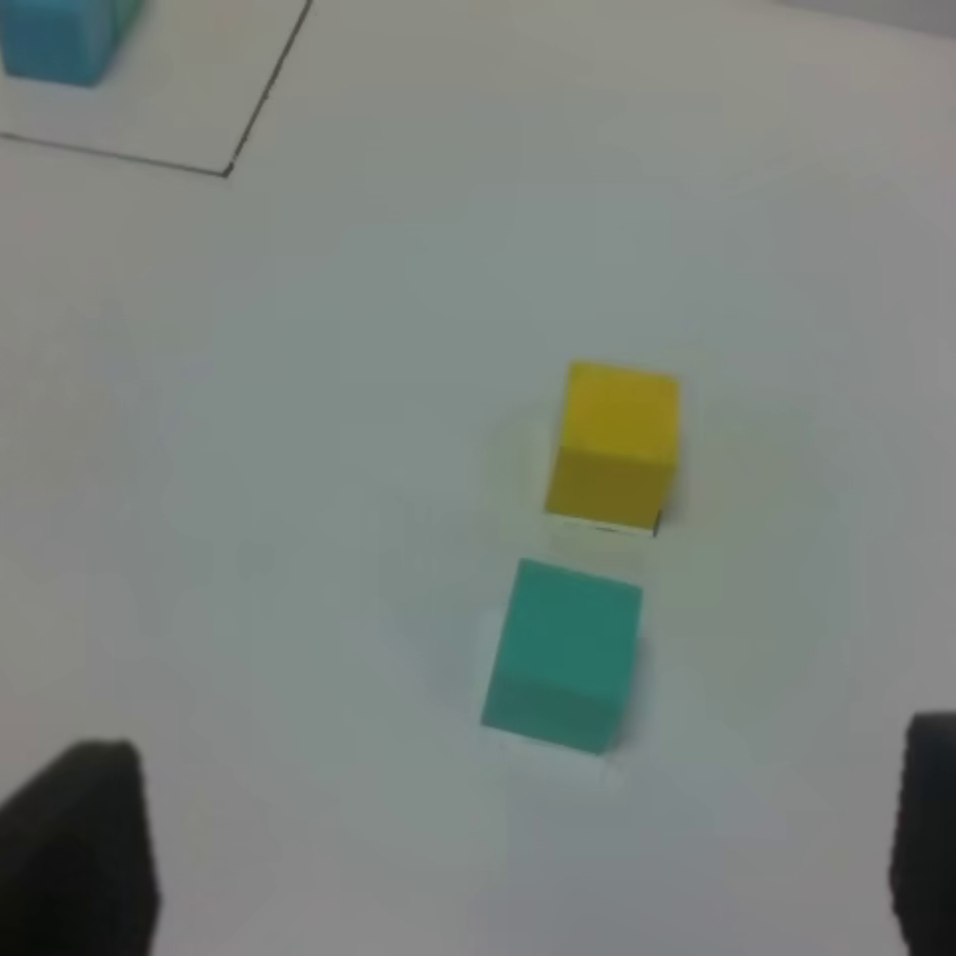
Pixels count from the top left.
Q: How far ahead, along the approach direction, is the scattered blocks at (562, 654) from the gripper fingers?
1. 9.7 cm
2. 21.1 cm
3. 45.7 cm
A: 2
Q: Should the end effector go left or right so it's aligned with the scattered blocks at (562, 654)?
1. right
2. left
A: 1
